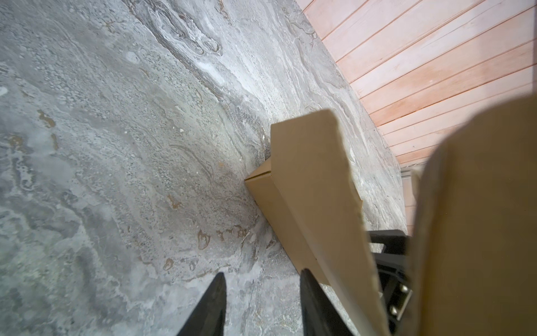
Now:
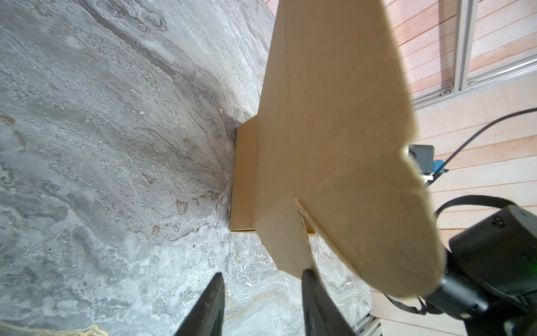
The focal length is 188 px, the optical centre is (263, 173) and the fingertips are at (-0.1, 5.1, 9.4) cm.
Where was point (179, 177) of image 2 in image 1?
[207, 204]
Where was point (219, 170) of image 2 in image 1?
[252, 202]
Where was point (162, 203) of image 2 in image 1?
[183, 232]
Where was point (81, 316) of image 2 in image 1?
out of view
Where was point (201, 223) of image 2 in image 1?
[222, 263]
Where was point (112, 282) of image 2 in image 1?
[104, 325]
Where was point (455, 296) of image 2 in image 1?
out of view
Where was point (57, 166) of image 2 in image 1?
[82, 175]
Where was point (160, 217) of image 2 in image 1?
[176, 250]
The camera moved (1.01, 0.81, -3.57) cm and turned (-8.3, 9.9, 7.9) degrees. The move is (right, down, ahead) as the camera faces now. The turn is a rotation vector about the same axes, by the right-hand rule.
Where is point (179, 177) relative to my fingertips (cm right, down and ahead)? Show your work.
Same point in image 1: (207, 204)
Lens distortion: small, but non-square pixels can throw off triangulation
Depth by eye ≈ 21.8 cm
Right of the camera ≈ -9.6 cm
Down from the camera ≈ 0.4 cm
Offset = (right, down, depth) - fingertips = (-9.6, 0.4, 21.8) - (-0.1, 5.1, 9.4) = (-9.5, -4.7, 12.4) cm
Would closing now pinch that exact spot? no
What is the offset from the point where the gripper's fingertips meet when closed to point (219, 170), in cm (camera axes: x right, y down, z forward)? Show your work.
Same point in image 1: (252, 202)
Lens distortion: small
With the camera's turn undone = (252, 202) rotated by (8.3, -9.9, -7.9) degrees = (221, 178)
Shift in y = 178 - 170 = 8 px, too small to triangulate
Depth by eye ≈ 26.2 cm
Right of the camera = (x - centre x) * depth / focal length = (219 - 263) * 26.2 / 188 = -6.1 cm
Down from the camera = (y - centre y) * depth / focal length = (170 - 173) * 26.2 / 188 = -0.4 cm
Offset = (right, down, depth) - fingertips = (-6.1, -0.4, 26.2) - (-0.1, 5.1, 9.4) = (-6.0, -5.5, 16.8) cm
Would closing now pinch that exact spot? no
